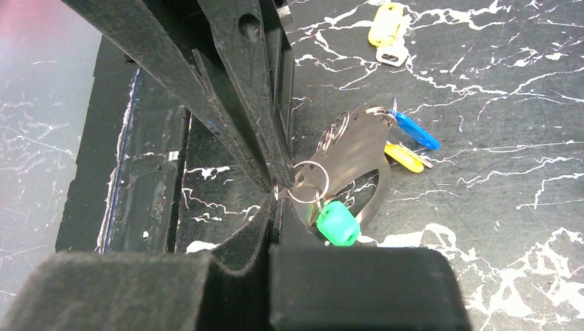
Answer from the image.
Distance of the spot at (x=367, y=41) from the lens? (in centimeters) 26.6 cm
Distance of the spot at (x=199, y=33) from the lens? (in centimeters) 12.4 cm
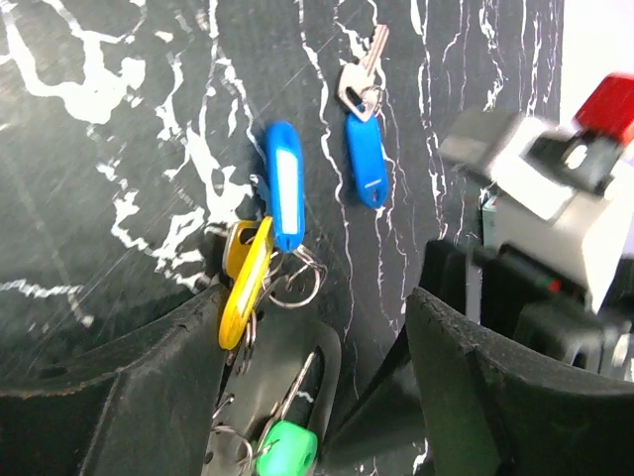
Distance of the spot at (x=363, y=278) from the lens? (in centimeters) 21.9 cm
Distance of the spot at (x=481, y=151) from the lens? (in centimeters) 14.6 cm
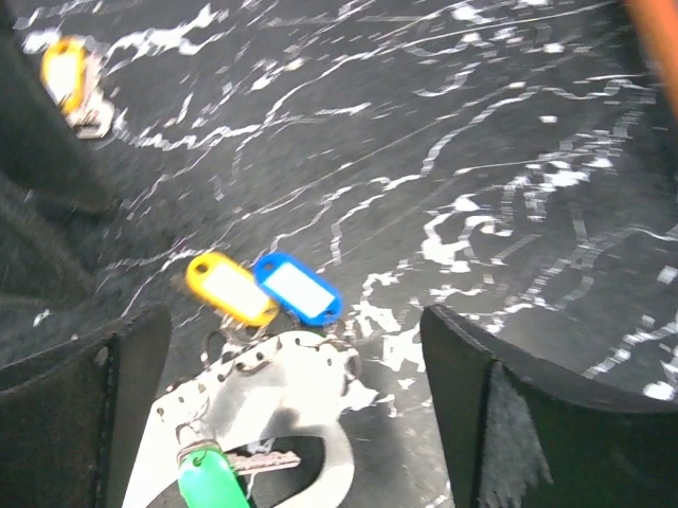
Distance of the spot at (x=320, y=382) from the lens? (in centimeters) 21.4 cm
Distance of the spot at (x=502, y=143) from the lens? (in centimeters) 25.6 cm
